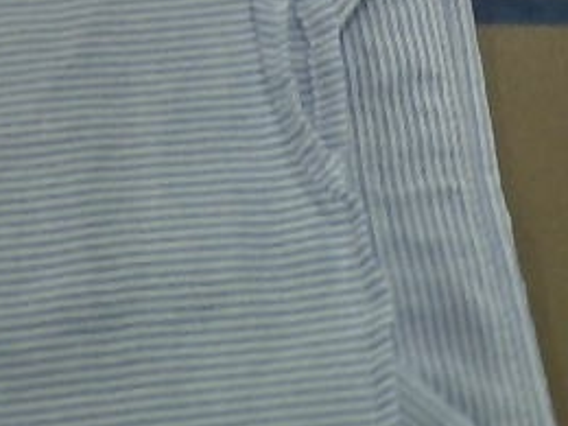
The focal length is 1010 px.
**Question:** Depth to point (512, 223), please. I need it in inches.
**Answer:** 9 inches

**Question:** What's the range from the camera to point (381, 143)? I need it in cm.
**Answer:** 24 centimeters

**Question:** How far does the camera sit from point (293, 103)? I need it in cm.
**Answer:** 23 centimeters

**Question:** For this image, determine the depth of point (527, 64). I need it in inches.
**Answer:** 10 inches

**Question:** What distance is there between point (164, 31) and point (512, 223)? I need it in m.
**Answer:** 0.09 meters

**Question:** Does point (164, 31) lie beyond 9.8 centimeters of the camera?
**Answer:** yep

